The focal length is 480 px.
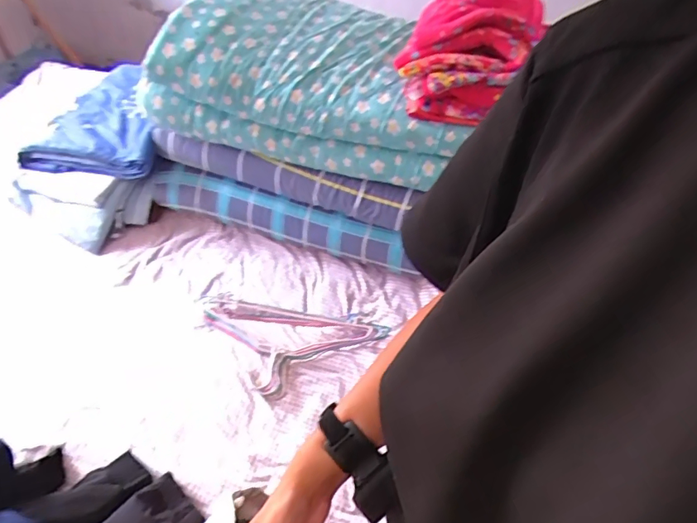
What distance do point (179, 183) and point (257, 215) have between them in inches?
9.19

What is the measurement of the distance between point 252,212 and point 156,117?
0.317 metres

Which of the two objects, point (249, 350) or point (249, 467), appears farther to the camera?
point (249, 350)

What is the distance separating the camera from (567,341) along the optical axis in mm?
204

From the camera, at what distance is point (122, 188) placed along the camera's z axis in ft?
4.266

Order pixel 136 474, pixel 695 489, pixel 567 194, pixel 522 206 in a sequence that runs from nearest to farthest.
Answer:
pixel 695 489 → pixel 567 194 → pixel 522 206 → pixel 136 474

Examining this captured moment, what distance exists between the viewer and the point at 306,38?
3.459 ft

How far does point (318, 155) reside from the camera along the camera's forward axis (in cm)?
105.7

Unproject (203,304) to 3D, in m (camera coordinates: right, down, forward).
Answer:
(-0.354, 0.106, 1.179)

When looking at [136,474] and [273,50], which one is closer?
[136,474]

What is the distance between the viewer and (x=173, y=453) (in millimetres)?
944

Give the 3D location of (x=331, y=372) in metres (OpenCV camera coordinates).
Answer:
(-0.037, 0.245, 1.065)

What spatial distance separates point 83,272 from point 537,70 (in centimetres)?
131.3

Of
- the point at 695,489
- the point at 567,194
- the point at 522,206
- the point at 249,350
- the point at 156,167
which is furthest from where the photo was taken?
the point at 156,167

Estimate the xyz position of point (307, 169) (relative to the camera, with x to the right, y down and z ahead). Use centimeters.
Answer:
(-9.4, -21.1, 110.6)

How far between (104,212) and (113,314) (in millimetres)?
300

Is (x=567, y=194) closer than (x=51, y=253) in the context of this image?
Yes

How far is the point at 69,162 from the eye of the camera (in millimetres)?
1315

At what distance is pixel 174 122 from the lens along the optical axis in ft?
3.639

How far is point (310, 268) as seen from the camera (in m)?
1.269

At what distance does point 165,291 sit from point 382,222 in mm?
563

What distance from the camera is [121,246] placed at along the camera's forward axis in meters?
1.299

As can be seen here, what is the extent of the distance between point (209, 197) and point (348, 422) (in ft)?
3.220
